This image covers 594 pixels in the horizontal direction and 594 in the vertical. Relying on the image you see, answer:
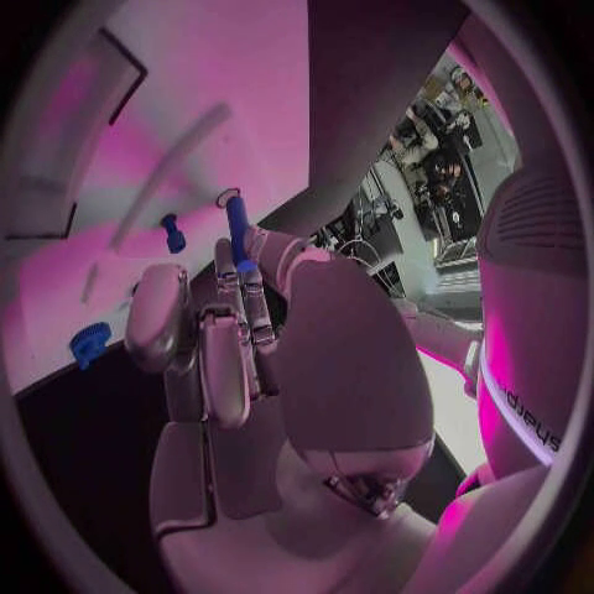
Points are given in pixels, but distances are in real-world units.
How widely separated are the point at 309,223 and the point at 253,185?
11.95 inches

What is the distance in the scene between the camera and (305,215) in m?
0.332

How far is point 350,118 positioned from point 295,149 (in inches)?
2.58

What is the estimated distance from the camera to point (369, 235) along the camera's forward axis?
1.349 m

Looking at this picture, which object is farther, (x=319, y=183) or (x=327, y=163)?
(x=319, y=183)

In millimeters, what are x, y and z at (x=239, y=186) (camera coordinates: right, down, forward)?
(-44, -72, 120)

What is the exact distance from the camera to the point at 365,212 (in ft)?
4.269

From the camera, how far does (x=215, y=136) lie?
0.067 m

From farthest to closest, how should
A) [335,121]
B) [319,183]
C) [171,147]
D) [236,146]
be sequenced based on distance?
1. [319,183]
2. [335,121]
3. [236,146]
4. [171,147]

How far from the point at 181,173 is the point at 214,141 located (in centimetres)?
2.4

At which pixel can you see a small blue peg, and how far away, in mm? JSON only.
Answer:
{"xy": [172, 234], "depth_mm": 92}

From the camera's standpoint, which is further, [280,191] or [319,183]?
[319,183]

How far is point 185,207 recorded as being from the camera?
95 millimetres

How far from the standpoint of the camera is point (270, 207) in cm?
19.8

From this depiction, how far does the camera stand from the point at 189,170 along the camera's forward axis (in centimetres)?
7.4

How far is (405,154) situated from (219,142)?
2.598m

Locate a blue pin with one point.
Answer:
(236, 230)

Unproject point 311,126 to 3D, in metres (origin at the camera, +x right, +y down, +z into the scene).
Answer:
(0.015, -0.114, 0.111)

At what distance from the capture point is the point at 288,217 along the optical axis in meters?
0.284
